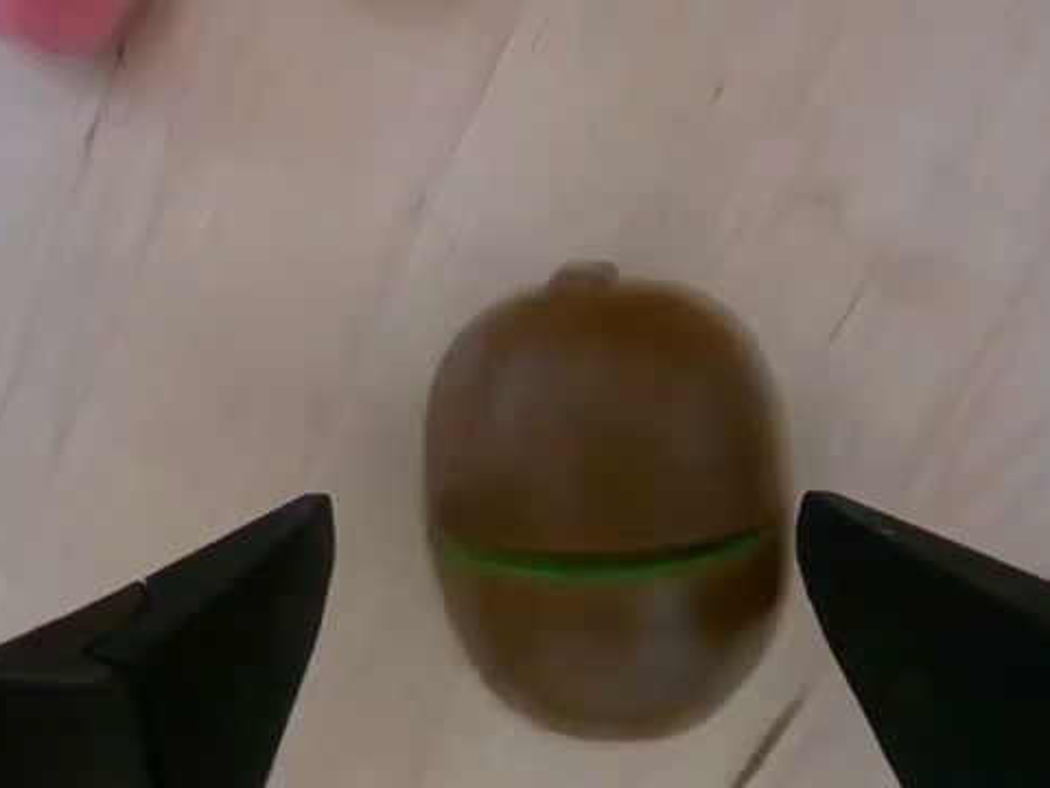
<question>With the gripper opened to 10 cm, will the brown kiwi fit between the fingers? Write 1 for yes and 0 for no.</question>
<answer>1</answer>
<question>Give me the range from the camera to the brown kiwi. Report lengths in centimetres.</question>
<answer>Approx. 8.8 cm</answer>
<question>Figure out the length of the brown kiwi. Report lengths in centimetres.</question>
<answer>Approx. 7.5 cm</answer>
